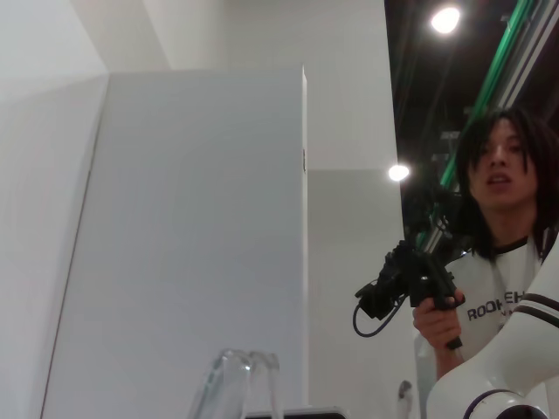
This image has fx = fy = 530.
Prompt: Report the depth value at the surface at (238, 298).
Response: Around 825 millimetres.

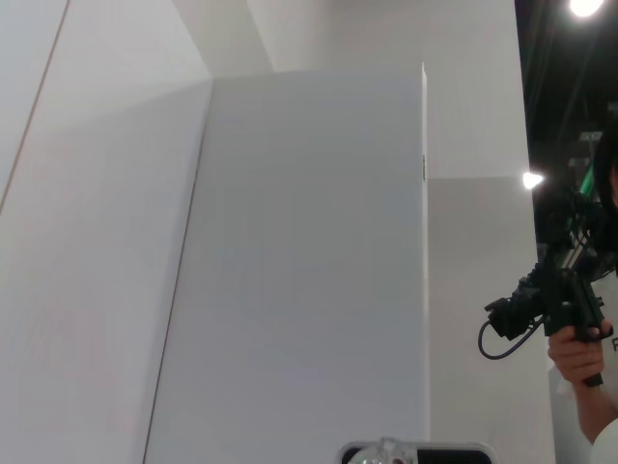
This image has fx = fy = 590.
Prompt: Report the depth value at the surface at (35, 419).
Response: Around 597 millimetres.

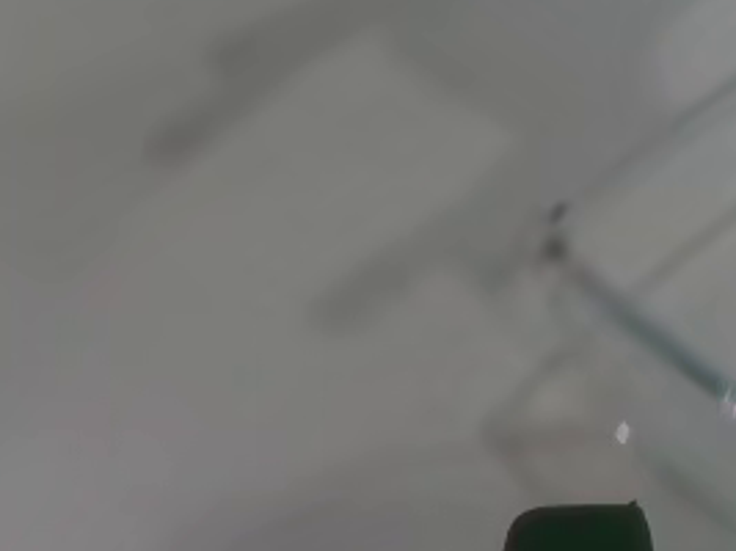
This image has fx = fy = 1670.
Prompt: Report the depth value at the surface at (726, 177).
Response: Around 340 millimetres.

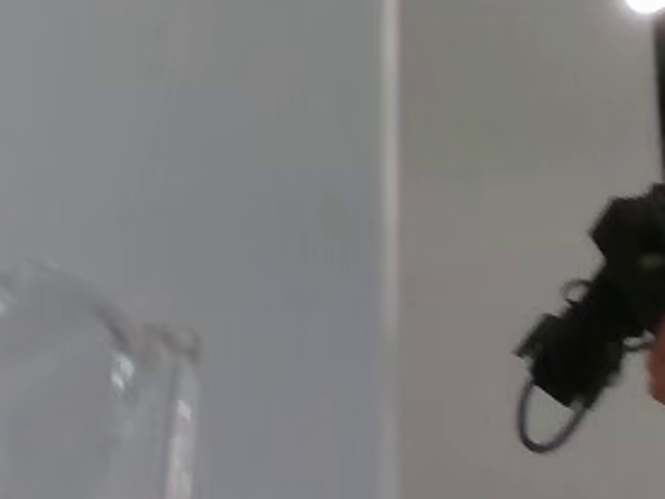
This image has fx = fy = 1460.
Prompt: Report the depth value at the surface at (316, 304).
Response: Around 823 millimetres.

